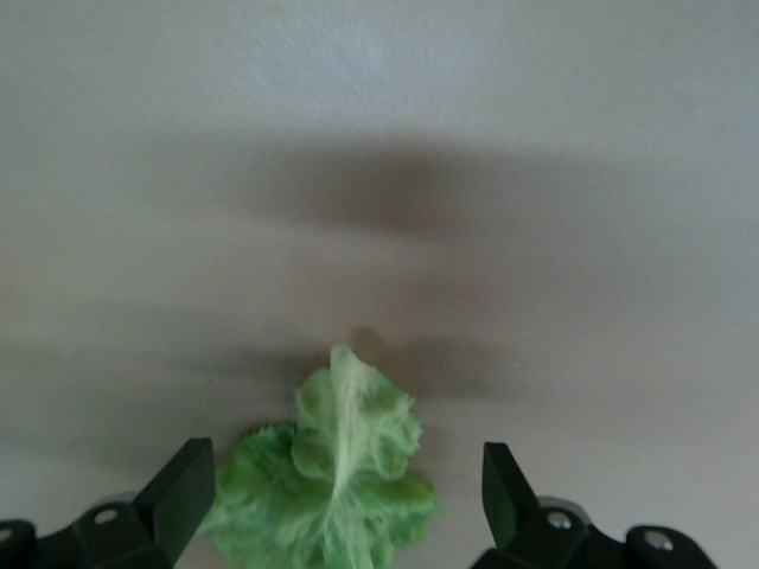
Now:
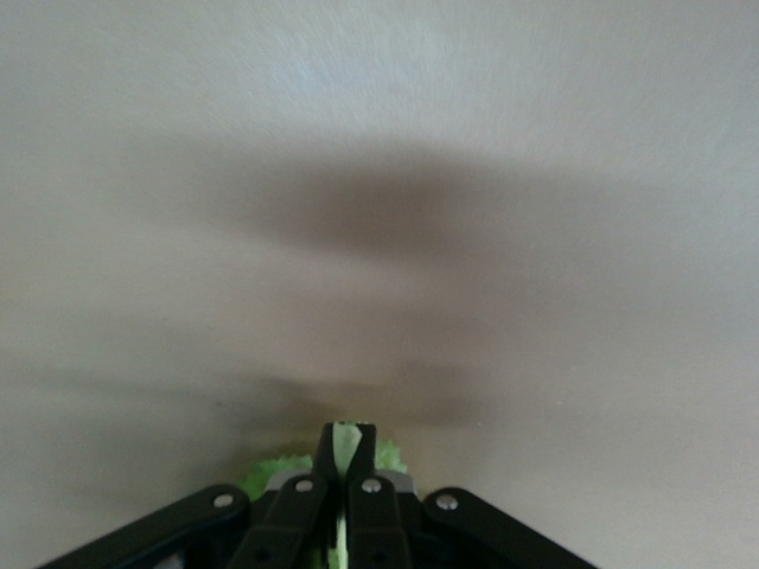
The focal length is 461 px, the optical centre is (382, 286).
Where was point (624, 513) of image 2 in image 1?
[587, 465]
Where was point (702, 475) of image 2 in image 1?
[655, 426]
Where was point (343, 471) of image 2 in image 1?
on the gripper
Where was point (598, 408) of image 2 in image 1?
[554, 369]
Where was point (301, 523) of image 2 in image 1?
on the gripper
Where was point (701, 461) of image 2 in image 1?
[653, 413]
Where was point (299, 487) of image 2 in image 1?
on the gripper
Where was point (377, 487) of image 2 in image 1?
on the gripper
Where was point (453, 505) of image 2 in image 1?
on the gripper
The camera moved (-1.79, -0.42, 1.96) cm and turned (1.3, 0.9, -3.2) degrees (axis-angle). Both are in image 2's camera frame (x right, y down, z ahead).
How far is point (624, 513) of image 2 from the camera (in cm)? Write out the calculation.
Match in image 1: (587, 465)
Lens distortion: small
Without the rotation = (587, 465) rotated by (-1.3, -0.9, 3.2) degrees = (570, 487)
Shift in x = 570 - 624 = -54 px
Pixels from centre = 570 - 382 = 188 px
Depth = (focal length × move right - pixels from centre × move ahead) / shift = (461 × (-1.79) - 188 × 1.96) / (-54) = (-825.19 - 368.48) / (-54) = -1193.67 / (-54) = 22.1 cm
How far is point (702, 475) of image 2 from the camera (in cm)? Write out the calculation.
Match in image 1: (655, 426)
Lens distortion: small
Without the rotation = (655, 426) rotated by (-1.3, -0.9, 3.2) degrees = (639, 451)
Shift in x = 639 - 702 = -63 px
Pixels from centre = 639 - 382 = 257 px
Depth = (focal length × move right - pixels from centre × move ahead) / shift = (461 × (-1.79) - 257 × 1.96) / (-63) = (-825.19 - 503.72) / (-63) = -1328.91 / (-63) = 21.1 cm
